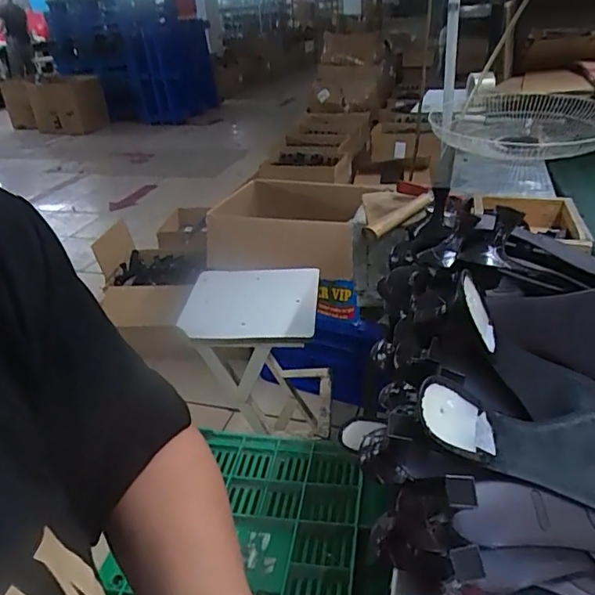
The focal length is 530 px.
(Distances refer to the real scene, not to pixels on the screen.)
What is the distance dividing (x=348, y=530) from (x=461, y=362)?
0.359 meters

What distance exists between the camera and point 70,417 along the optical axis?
258mm

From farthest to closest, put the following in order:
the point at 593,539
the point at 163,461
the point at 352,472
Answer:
the point at 352,472, the point at 593,539, the point at 163,461

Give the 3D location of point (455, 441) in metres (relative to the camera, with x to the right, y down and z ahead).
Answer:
(0.109, 0.099, 0.367)

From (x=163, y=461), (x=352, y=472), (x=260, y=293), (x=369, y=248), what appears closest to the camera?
(x=163, y=461)

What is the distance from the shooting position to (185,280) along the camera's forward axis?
2071 millimetres

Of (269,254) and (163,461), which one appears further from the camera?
(269,254)

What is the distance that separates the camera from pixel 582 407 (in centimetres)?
43.6

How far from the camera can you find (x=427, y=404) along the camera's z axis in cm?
36.2

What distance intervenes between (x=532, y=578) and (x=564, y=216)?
0.597 meters

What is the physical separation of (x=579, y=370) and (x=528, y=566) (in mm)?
176

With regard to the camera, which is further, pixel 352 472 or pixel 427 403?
pixel 352 472

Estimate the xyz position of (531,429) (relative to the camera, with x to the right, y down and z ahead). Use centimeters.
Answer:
(17.8, 10.0, 40.4)

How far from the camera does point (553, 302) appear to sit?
0.448m

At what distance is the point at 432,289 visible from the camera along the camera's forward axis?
477 millimetres

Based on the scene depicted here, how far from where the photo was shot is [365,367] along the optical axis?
1686 mm

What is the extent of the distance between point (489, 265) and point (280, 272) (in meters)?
0.906

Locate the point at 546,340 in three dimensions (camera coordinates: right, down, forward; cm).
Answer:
(21.1, 3.7, 45.3)

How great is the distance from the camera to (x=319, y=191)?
1.902 m

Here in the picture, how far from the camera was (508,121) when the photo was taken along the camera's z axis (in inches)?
59.27

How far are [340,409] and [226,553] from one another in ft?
5.102

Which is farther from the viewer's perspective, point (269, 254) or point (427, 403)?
point (269, 254)

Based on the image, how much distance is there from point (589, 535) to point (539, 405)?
101mm
